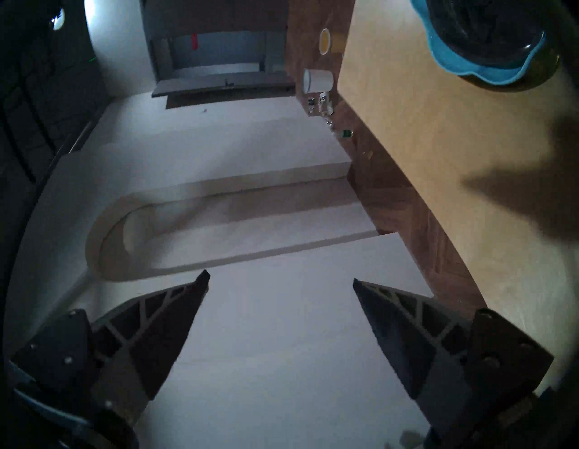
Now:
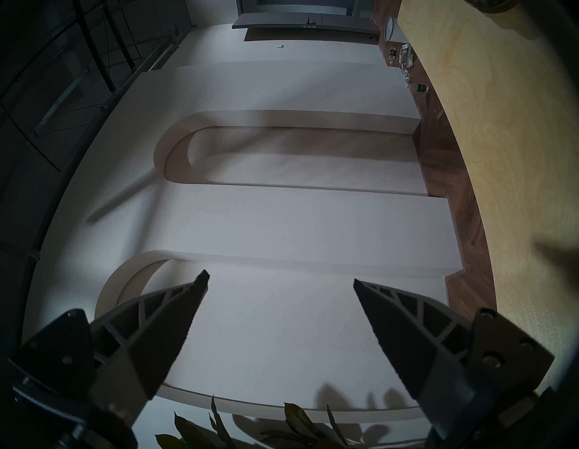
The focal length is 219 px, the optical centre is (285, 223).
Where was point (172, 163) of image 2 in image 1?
[107, 255]
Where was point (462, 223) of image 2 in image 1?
[420, 253]
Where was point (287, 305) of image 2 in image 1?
[276, 391]
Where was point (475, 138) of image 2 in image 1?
[477, 243]
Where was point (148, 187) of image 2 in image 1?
[85, 294]
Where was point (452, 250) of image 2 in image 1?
[418, 281]
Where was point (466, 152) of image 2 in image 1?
[467, 256]
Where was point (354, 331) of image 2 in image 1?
[353, 393]
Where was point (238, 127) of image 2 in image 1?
[175, 201]
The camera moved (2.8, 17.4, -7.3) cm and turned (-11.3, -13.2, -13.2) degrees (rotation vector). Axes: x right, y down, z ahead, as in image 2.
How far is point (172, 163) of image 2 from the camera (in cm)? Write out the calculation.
Match in image 1: (107, 255)
Lens distortion: too large to triangulate
Estimated depth ≈ 185.5 cm
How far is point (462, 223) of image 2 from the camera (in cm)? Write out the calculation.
Match in image 1: (420, 253)
Lens distortion: too large to triangulate
Estimated depth ≈ 120.6 cm
